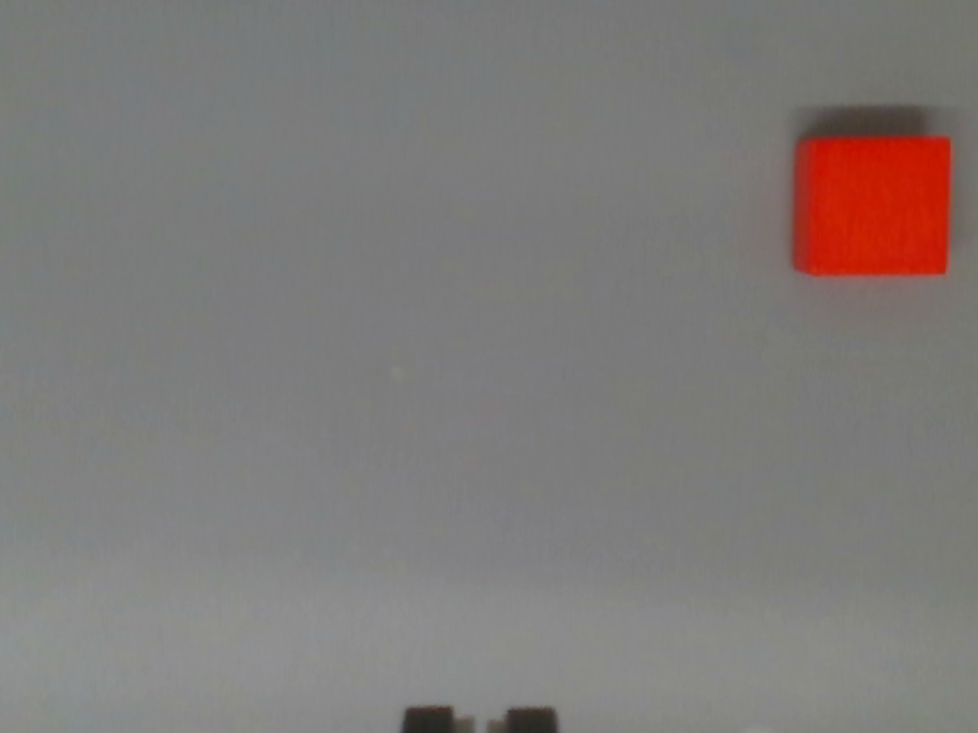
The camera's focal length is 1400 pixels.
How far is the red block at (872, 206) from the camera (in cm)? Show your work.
True size: about 4.7 cm
Edge pixels: (796, 206), (949, 206)
Size in pixels = 949 - 796 = 153 px
Depth = focal length * true size / size in pixels = 1400 * 4.7 / 153 = 43.0 cm
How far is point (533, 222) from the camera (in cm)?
46.8
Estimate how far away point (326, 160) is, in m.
0.464
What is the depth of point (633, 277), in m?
0.470
